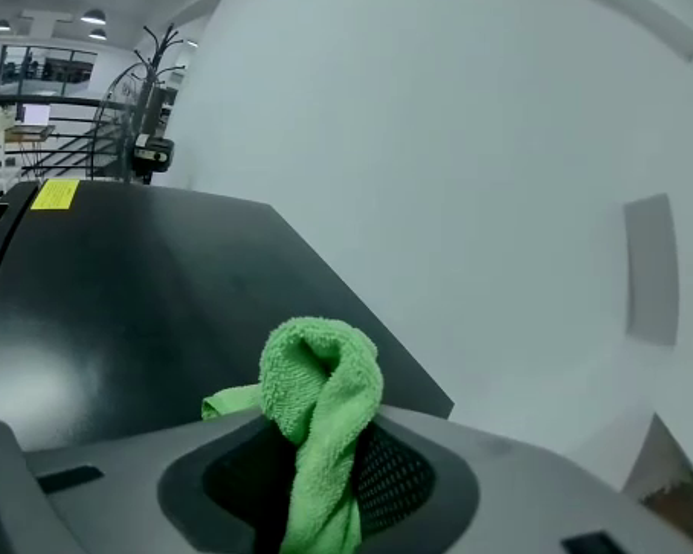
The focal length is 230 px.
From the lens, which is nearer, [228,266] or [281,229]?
[228,266]

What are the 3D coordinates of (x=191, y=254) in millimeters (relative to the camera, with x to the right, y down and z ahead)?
(-157, -26, 204)

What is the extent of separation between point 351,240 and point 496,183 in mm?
351

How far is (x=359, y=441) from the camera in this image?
0.086 metres

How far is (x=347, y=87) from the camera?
0.551 meters

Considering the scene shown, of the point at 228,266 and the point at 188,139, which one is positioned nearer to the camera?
the point at 228,266

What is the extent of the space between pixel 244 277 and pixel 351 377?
0.183 meters

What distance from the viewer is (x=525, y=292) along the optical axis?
0.397m

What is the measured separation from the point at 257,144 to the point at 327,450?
36.66 inches

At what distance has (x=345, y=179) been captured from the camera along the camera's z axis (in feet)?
1.926

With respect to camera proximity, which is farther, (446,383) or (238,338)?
(446,383)

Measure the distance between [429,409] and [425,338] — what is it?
0.297m

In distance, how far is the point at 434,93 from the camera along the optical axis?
0.446 metres

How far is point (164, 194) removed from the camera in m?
0.255

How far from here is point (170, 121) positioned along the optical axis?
4.004 feet

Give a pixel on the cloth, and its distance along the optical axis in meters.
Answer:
(321,383), 0.090 meters

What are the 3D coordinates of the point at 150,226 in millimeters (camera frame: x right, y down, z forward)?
(-211, -59, 197)

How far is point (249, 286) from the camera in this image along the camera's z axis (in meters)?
0.217
